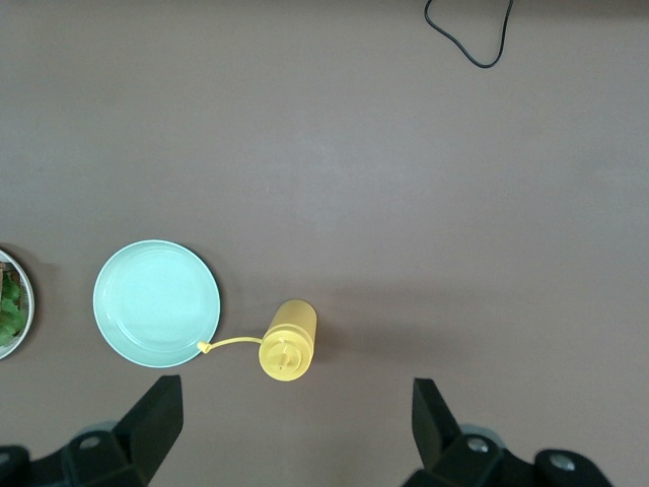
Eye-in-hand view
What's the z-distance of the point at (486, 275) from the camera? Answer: Maybe 24 in.
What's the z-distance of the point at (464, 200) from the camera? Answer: Maybe 23 in.
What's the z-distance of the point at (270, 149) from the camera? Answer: Maybe 24 in.
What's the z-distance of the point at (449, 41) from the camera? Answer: Maybe 23 in.
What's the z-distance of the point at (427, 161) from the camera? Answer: Maybe 23 in.
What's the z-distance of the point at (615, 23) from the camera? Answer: Maybe 22 in.
